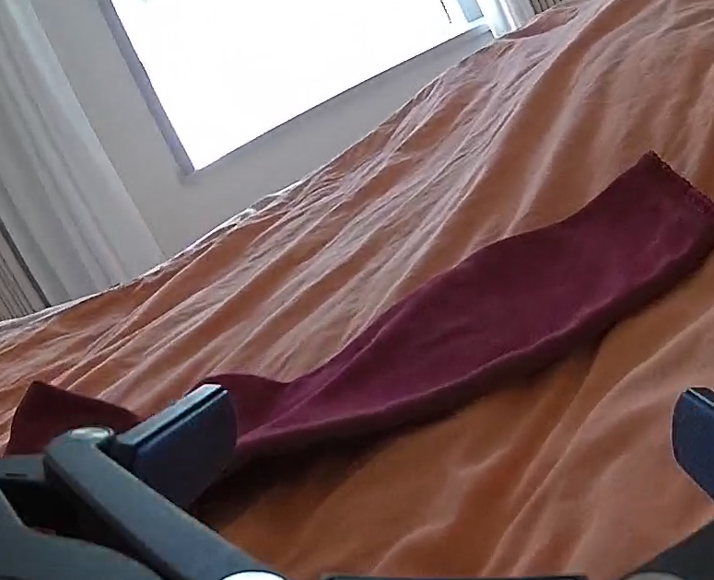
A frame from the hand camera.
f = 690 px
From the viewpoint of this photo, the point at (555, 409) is 9 inches away.
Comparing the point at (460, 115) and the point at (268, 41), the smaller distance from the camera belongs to the point at (460, 115).
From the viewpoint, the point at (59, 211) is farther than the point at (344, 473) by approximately 93 inches.
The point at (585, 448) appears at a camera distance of 8 inches.
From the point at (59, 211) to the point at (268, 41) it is 50 inches.
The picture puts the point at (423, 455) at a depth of 10 inches.
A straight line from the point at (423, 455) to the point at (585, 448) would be 3 inches long.
